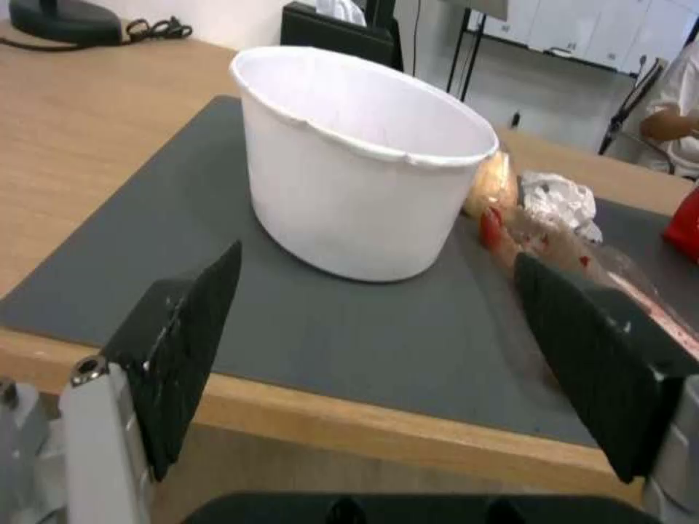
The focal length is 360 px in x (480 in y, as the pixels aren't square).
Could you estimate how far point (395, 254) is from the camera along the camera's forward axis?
27.0cm

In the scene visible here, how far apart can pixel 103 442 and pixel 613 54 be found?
353.0 cm

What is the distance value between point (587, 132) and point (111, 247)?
367.4cm

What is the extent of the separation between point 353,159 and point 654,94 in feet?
7.585

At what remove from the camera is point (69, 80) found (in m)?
0.438

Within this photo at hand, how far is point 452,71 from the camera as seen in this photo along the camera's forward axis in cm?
260.9

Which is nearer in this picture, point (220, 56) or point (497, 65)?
point (220, 56)

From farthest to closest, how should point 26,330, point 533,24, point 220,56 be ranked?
point 533,24 → point 220,56 → point 26,330

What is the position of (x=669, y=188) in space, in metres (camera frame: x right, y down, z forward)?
(0.672, -0.115, 0.735)

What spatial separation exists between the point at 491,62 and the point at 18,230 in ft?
10.307

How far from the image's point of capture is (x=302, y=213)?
0.256 m

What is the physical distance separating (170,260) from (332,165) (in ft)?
0.419

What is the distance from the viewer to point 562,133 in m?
3.043

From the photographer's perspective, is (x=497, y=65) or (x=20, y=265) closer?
(x=20, y=265)

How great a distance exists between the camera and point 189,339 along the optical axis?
0.299 ft

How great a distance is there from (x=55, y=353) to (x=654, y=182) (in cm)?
99.8

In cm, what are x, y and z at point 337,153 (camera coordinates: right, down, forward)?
(-0.7, -5.1, 22.1)

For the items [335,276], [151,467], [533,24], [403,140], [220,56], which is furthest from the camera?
[533,24]

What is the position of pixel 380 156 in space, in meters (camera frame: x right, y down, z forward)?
(0.019, -0.048, 0.215)

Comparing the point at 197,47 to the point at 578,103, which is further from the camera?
the point at 578,103

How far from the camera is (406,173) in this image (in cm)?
22.6

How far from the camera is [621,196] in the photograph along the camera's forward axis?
61.5 cm

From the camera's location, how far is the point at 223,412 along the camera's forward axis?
204 millimetres
